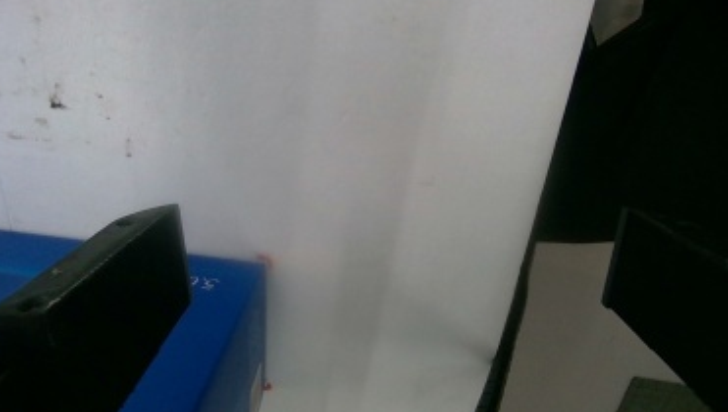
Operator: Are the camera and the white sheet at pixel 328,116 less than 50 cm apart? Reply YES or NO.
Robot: YES.
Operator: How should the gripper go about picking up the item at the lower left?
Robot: Line the fingers up on opposite sides and close them gently so it isn't crushed or knocked over.
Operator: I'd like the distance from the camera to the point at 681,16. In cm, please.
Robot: About 33.2 cm.
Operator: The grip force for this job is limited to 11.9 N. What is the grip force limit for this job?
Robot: The grip force limit is 11.9 N.
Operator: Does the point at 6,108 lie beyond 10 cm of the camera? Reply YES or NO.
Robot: YES.
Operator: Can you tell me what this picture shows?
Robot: Two dark gripper fingers reach in over a smudged white surface, with a blue box at the lower left and a black area on the right.
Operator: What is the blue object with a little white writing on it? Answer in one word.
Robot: Box
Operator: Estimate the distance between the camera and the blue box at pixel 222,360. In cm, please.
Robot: About 17.2 cm.
